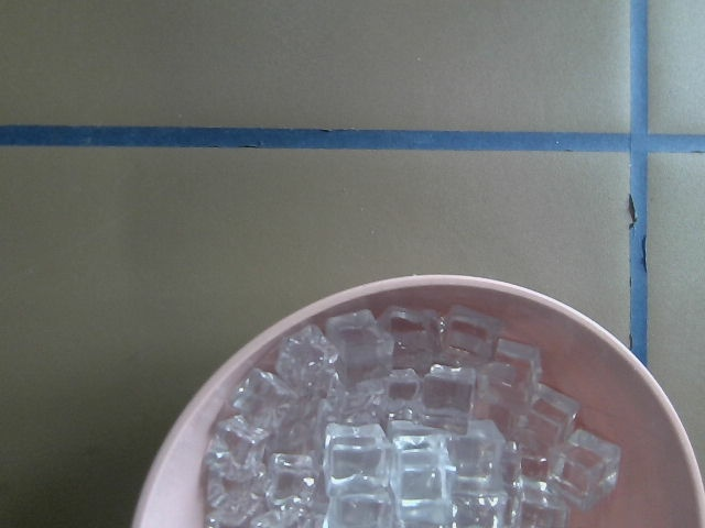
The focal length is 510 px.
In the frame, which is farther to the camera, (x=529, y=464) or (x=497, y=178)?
(x=497, y=178)

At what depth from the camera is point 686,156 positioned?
28.8 cm

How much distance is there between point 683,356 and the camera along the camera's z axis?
0.290 m

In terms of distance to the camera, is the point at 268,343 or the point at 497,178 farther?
the point at 497,178

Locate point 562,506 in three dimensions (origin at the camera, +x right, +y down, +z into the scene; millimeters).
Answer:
(90, 105, 219)

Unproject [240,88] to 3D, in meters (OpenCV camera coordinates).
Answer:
(-0.058, -0.089, 0.260)

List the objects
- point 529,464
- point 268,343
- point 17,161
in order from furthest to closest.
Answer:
point 17,161 > point 529,464 > point 268,343

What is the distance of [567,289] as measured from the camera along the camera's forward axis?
11.08 inches

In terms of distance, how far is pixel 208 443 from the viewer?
0.206 m

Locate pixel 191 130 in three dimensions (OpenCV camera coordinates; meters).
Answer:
(-0.082, -0.067, 0.258)

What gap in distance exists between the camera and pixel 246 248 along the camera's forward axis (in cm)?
26.2

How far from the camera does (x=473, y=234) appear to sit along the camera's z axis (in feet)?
0.905

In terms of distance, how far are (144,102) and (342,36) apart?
0.348ft

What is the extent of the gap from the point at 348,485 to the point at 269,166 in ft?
0.514

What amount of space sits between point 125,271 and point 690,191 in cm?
31.1

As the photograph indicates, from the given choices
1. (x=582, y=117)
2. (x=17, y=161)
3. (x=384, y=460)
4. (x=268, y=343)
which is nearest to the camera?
(x=268, y=343)

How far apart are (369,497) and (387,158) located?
163 millimetres

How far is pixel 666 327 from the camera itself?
0.288 metres

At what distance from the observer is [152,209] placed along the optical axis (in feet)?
0.843

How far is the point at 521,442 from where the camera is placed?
22.7 cm

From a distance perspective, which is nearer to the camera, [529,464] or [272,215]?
[529,464]

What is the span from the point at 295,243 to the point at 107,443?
0.454ft

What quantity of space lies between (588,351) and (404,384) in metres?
0.074
